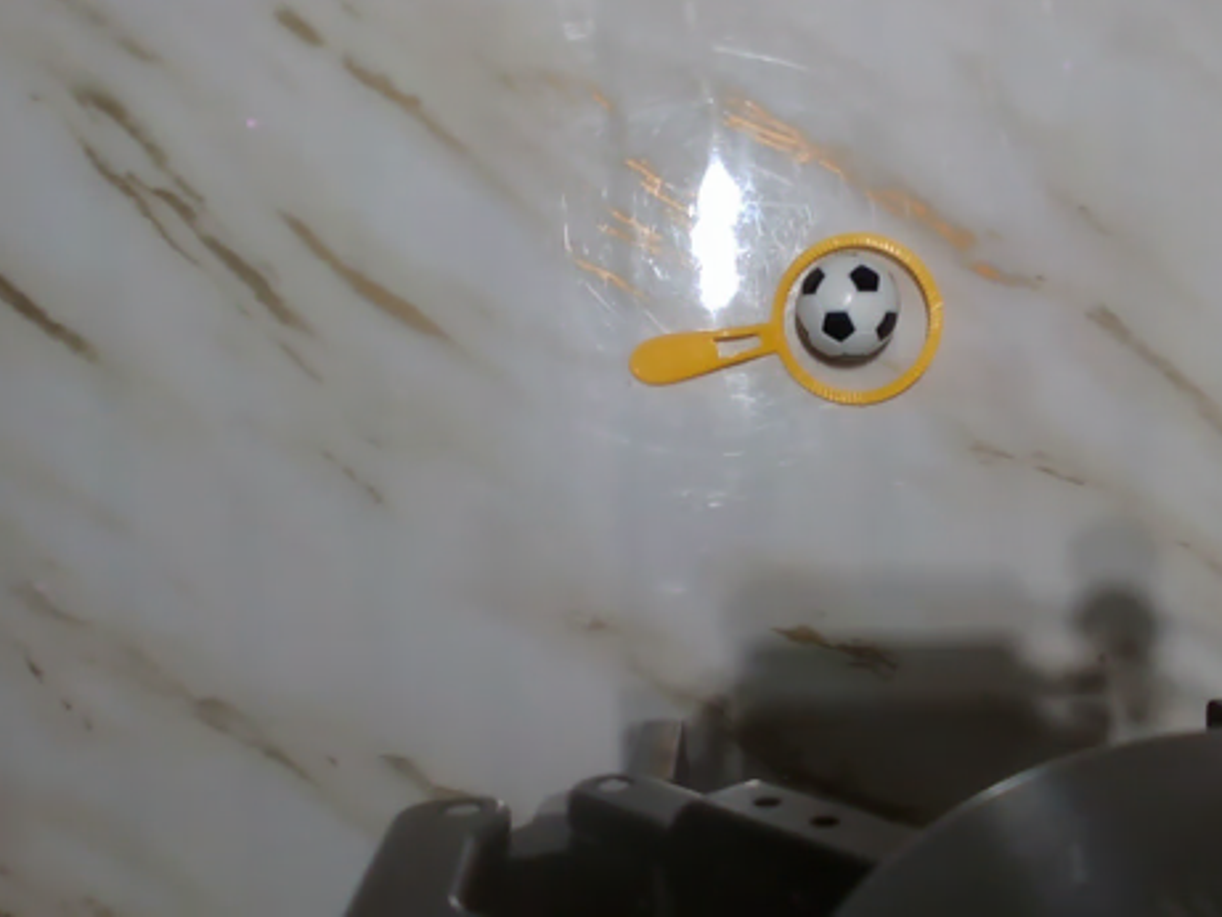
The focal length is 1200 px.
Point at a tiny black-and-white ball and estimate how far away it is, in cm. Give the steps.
Position in the image: (846, 303)
Opposite edges: (846, 253), (846, 359)
Size in pixels = 359 - 253 = 106 px
Physical size: about 3.5 cm
Depth = focal length * physical size / size in pixels = 1200 * 3.5 / 106 = 39.6 cm
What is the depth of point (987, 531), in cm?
42.8
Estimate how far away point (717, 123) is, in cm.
42.4
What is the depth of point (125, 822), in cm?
43.1
